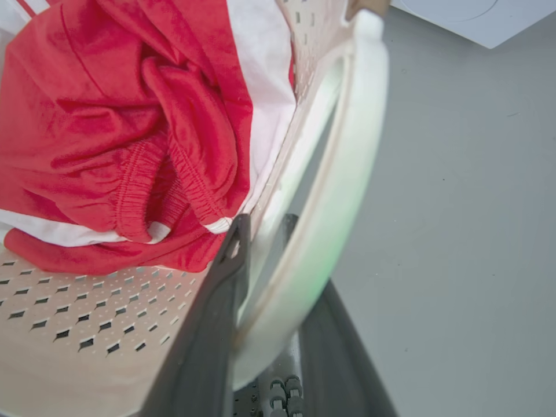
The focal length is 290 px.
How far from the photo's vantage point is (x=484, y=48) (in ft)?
1.43

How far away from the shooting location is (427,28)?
0.43 meters

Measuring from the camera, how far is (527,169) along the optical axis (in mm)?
389

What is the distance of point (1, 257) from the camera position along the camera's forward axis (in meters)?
0.20

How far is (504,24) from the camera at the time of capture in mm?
364

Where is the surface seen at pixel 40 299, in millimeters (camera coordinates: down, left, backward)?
(60, 157, -177)

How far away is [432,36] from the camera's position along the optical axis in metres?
0.43

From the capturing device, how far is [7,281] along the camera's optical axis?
7.06 inches

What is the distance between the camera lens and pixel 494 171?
1.258 ft

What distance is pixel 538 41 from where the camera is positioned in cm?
44.5
